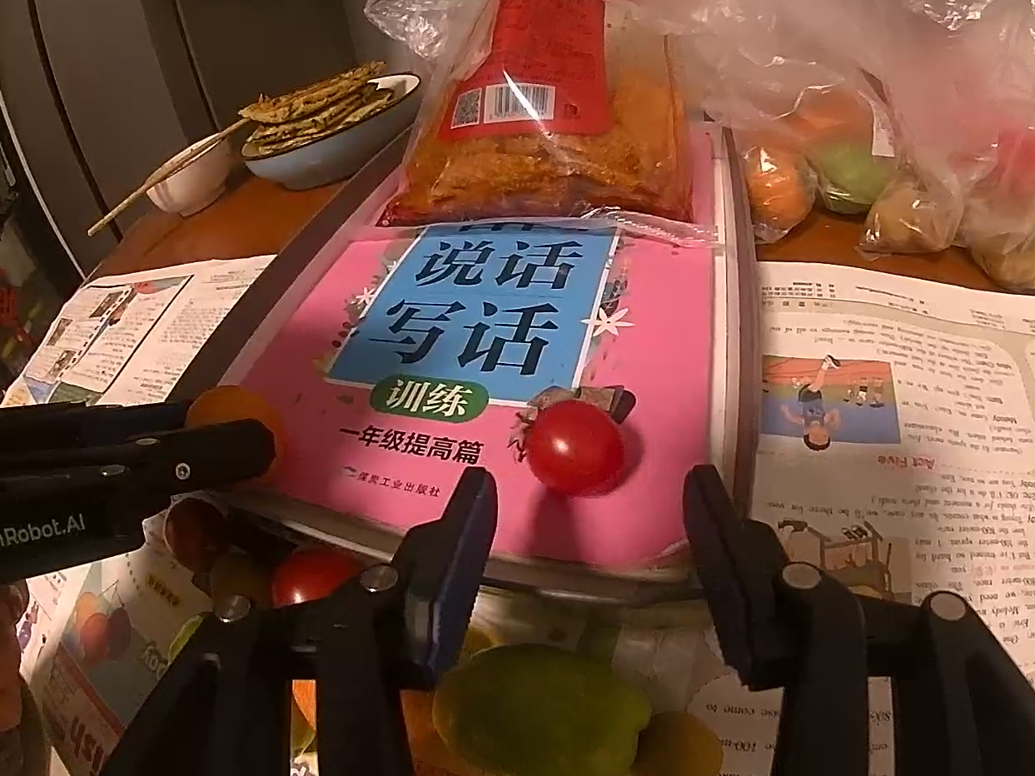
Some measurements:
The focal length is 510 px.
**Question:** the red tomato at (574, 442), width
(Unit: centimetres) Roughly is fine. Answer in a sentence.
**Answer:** The real width of the red tomato at (574, 442) is roughly 3 centimetres.

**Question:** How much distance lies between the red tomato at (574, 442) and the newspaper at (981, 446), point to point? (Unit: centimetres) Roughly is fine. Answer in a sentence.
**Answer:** The 3D distance between the red tomato at (574, 442) and the newspaper at (981, 446) comes to 16 centimetres.

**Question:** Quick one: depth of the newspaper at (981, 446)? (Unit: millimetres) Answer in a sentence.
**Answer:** Along the camera's viewing axis, the newspaper at (981, 446) is 155 millimetres out.

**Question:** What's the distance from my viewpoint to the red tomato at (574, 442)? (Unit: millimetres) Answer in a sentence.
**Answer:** From the viewpoint of this photo, the red tomato at (574, 442) is 143 millimetres away.

